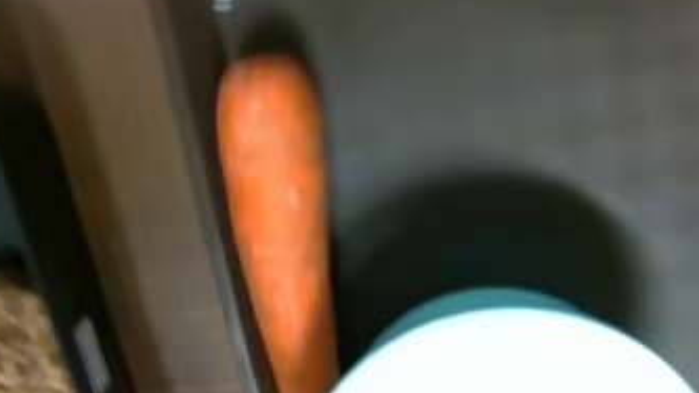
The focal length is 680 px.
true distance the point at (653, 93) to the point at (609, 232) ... 46 mm
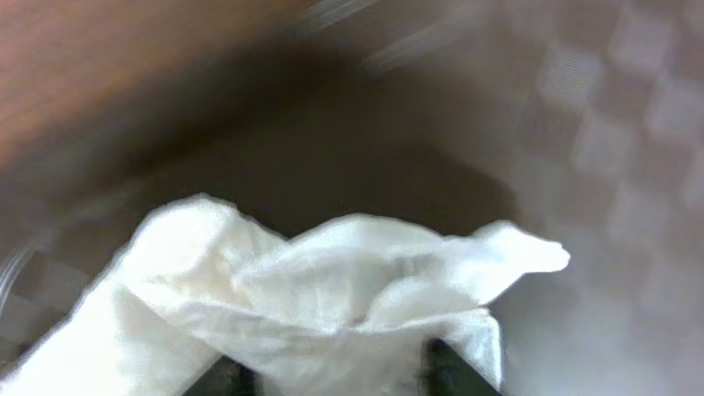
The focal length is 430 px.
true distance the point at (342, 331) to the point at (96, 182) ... 77 mm
